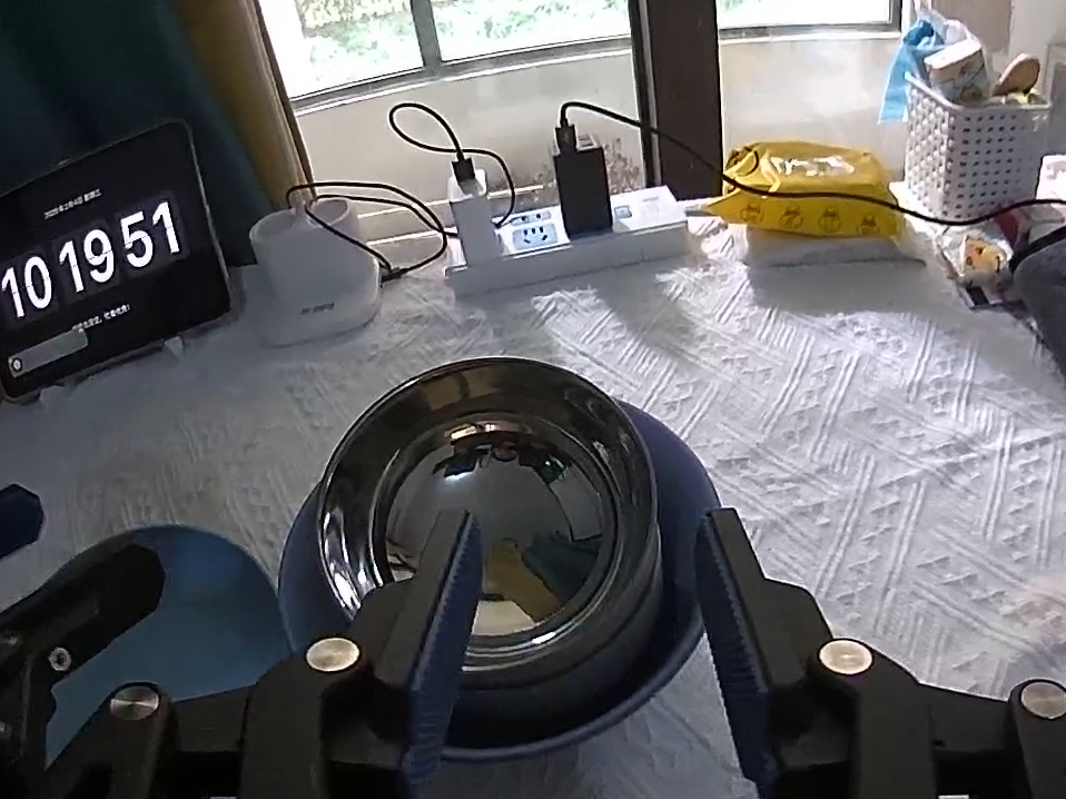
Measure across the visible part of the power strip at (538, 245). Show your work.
True span: about 18.3 cm
Opposite edges: (449, 262), (686, 218)
Apparent span = sqrt((686 - 449)^2 + (262 - 218)^2) = 241 px
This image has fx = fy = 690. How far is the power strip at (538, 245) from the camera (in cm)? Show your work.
Depth = focal length * true span / apparent span = 690 * 18.3 / 241 = 52.4 cm
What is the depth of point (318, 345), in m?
0.488
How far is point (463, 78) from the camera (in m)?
1.886
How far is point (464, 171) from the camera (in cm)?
48.9
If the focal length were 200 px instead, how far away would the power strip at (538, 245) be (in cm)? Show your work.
Depth = focal length * true span / apparent span = 200 * 18.3 / 241 = 15.2 cm
